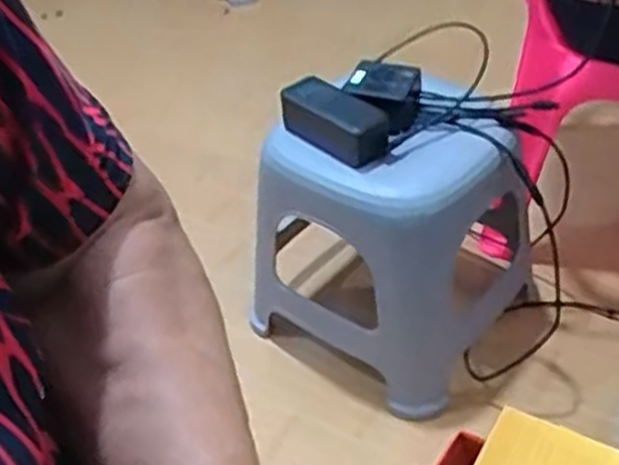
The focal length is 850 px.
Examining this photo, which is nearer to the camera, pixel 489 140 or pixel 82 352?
pixel 82 352

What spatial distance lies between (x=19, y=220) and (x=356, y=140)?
2.138 ft

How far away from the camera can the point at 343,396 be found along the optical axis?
108.3 centimetres

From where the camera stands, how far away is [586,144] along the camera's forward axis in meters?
1.504

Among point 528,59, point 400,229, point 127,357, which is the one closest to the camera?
point 127,357

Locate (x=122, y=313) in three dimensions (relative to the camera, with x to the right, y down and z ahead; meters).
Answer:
(-0.072, 0.031, 0.330)

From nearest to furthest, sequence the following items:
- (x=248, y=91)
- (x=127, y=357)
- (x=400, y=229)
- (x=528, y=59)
(x=127, y=357) < (x=400, y=229) < (x=528, y=59) < (x=248, y=91)

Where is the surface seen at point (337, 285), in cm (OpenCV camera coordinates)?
(4.1, 7.7, 123.6)

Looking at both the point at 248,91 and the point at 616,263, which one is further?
the point at 248,91

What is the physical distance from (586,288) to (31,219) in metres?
1.024

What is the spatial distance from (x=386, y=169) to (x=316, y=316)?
0.777ft

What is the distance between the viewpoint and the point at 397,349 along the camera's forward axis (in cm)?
101.6

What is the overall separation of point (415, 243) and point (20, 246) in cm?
68.4

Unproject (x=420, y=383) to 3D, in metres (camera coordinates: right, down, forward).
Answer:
(0.136, 0.184, 1.029)

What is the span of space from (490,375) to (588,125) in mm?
651

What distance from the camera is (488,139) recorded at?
3.163 ft

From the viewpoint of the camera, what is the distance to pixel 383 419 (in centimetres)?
105.7

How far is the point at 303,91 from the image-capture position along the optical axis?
96.8 centimetres

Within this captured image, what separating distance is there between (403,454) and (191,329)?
754mm

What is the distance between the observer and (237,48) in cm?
204.1

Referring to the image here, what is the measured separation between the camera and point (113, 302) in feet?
1.088

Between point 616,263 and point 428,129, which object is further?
point 616,263

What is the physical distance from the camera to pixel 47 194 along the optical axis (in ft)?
1.021
